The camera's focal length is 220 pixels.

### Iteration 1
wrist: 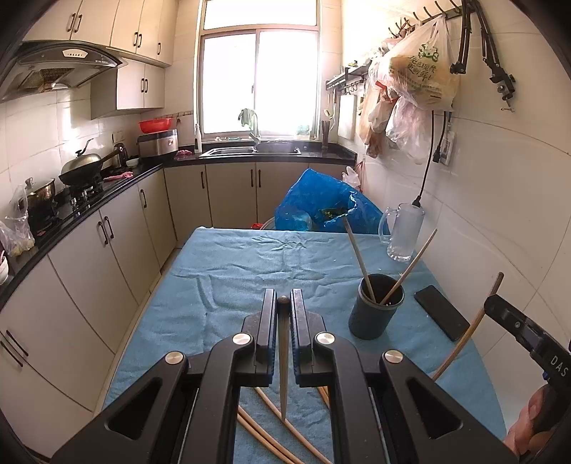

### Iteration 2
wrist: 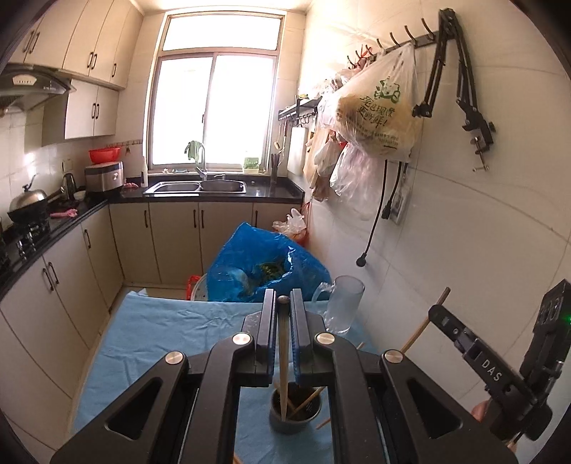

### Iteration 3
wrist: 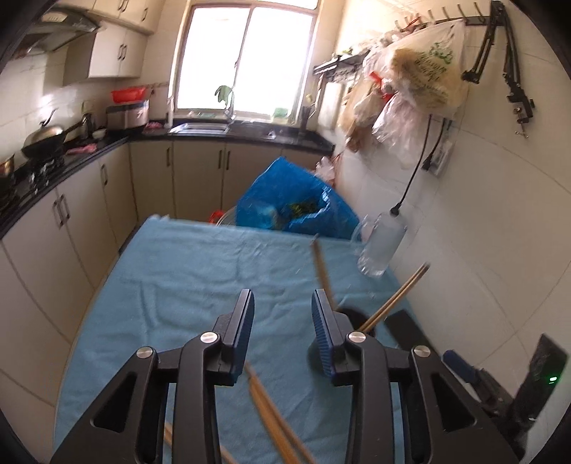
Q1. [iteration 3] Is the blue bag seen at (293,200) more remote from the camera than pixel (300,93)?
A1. Nope.

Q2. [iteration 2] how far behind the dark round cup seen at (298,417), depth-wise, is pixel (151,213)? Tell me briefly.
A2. 102.4 centimeters farther.

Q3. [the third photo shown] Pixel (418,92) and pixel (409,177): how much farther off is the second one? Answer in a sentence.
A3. I'd say 26.0 centimeters.

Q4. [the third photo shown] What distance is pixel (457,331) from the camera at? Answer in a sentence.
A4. The depth is 39.2 centimeters.

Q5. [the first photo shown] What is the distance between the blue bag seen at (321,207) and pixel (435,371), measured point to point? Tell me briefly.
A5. About 76.6 centimeters apart.

